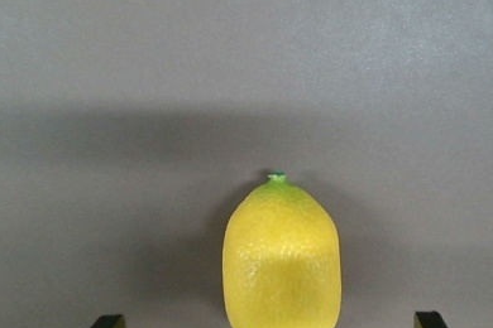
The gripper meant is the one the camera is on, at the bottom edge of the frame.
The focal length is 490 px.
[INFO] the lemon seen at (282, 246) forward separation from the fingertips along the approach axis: 6 cm
